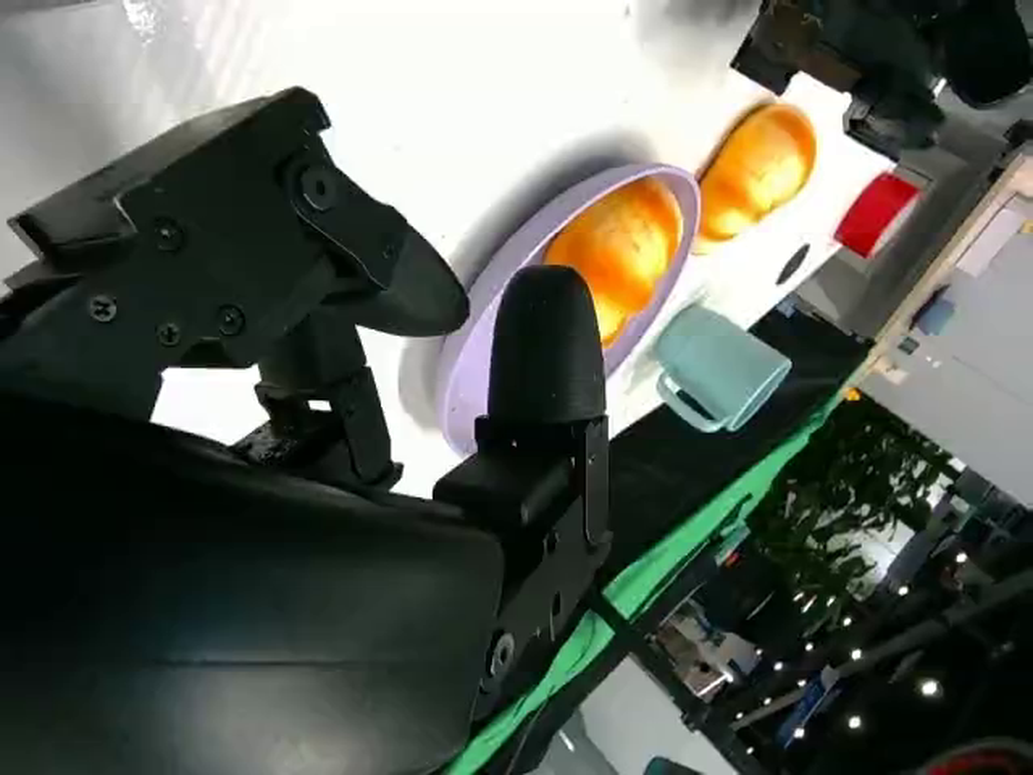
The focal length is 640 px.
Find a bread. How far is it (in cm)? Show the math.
Location: (761, 168)
Edge pixels: (716, 150), (786, 203)
Span in pixels = sqrt((786 - 716)^2 + (203 - 150)^2) = 88 px
Actual span ≈ 5.7 cm
Depth = focal length * actual span / span in pixels = 640 * 5.7 / 88 = 41.5 cm
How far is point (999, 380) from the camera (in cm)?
207.3
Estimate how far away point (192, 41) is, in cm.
15.0
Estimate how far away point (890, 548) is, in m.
4.264
